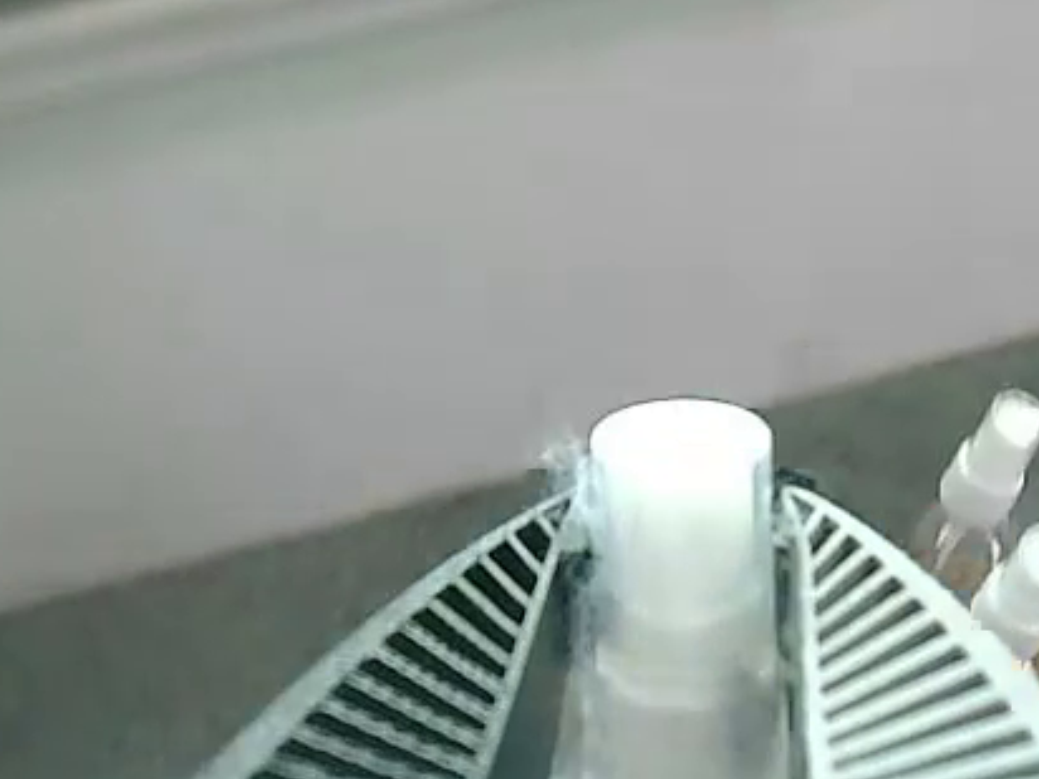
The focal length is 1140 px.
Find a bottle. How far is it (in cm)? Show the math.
Pixel: (959, 538)
Opposite edges: (947, 472), (1012, 506)
Span in the image = sqrt((1012 - 947)^2 + (506 - 472)^2) = 73 px
Physical span: about 2.2 cm
Distance from the camera = focal length * physical span / span in the image = 1140 * 2.2 / 73 = 34.4 cm
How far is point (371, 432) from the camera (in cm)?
54.2
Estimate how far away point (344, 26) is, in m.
0.428
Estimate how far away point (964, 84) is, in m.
0.513
